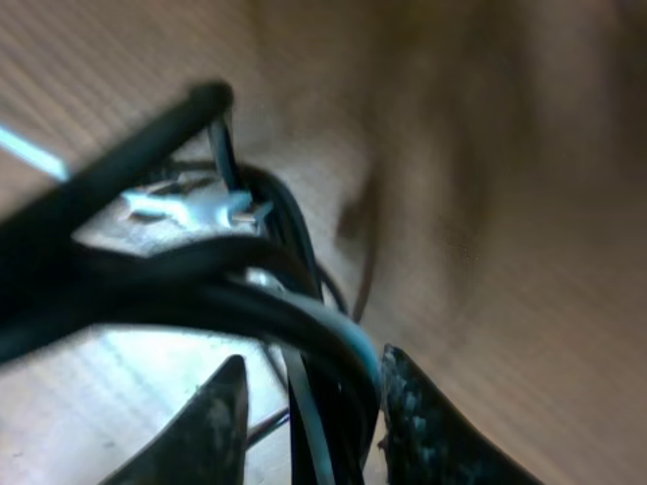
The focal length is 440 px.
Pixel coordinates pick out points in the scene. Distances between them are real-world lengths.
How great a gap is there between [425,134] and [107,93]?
14.8 cm

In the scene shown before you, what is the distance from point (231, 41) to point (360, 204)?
0.092 m

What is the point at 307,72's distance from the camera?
19.0 cm

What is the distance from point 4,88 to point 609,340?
30.3cm

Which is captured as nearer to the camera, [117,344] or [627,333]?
[627,333]

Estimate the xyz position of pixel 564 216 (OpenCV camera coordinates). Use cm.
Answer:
(10.0, -1.1, 18.6)

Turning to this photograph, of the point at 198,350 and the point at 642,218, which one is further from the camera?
the point at 198,350

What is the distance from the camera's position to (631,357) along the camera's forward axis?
7.47 inches

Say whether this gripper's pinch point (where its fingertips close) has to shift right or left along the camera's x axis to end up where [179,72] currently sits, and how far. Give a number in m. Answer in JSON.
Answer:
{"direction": "left", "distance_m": 0.061}

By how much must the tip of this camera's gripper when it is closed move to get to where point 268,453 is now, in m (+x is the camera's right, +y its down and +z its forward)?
(-0.022, 0.070, 0.120)

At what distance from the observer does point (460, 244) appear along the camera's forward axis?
19.2cm

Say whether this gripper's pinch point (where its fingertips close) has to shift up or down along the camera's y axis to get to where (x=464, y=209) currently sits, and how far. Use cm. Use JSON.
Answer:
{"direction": "up", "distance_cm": 4.9}

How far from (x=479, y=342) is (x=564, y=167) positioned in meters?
0.082

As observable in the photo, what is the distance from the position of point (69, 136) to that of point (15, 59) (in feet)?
0.151

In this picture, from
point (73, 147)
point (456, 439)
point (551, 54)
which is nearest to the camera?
point (456, 439)

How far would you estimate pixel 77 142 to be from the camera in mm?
206

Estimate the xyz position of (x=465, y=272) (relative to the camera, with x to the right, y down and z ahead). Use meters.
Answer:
(0.062, 0.013, 0.193)

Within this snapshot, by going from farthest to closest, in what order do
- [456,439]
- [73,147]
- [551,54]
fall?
[73,147], [551,54], [456,439]

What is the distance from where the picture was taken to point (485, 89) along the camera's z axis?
183 millimetres

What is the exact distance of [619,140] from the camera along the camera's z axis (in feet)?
0.591

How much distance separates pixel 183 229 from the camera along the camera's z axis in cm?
20.4

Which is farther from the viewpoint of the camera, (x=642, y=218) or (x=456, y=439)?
(x=642, y=218)

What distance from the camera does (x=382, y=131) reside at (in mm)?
189

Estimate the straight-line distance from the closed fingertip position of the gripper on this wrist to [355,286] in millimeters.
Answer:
107

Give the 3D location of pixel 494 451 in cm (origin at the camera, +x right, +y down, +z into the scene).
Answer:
(2.3, 2.9, 6.1)

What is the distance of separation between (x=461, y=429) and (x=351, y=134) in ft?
0.477

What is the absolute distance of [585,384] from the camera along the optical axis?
0.634 ft
